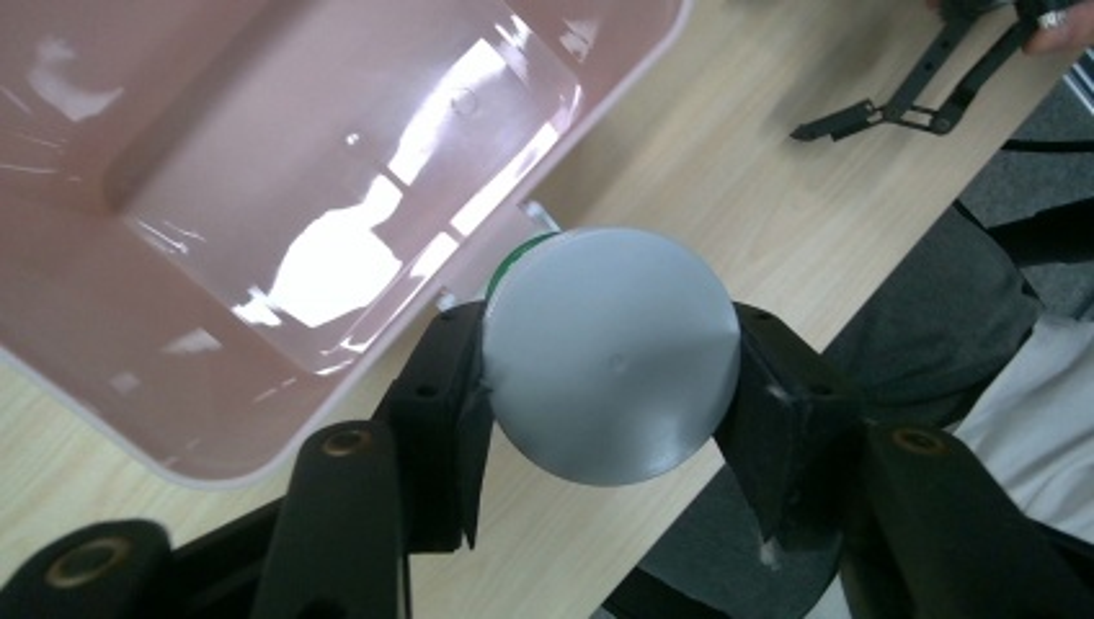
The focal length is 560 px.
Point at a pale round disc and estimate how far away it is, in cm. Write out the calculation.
Location: (610, 326)
Endpoints: (486, 357), (739, 357)
Apparent span = 739 - 486 = 253 px
Physical span ≈ 4.0 cm
Depth = focal length · physical span / apparent span = 560 · 4.0 / 253 = 8.9 cm
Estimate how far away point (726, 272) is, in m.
0.314
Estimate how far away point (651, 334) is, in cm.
8.6
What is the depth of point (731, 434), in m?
0.093
